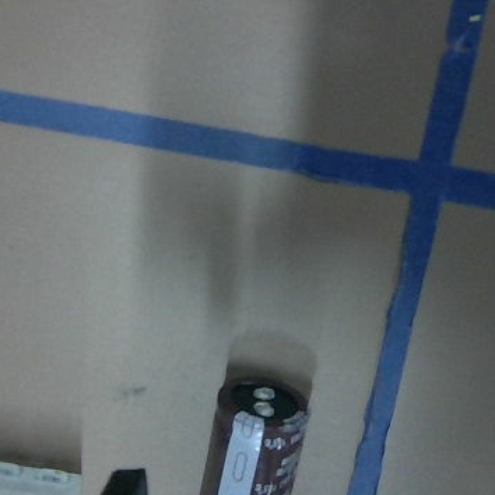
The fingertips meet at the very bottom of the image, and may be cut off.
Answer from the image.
**Question:** Do you need to move left to be aligned with the capacitor seen at (255,471)? Write 1 for yes and 0 for no.
**Answer:** 1

**Question:** How far does the TCP still need to travel forward to reach the level of the capacitor seen at (255,471) (centimeters)? Digits only.
**Answer:** 3.5

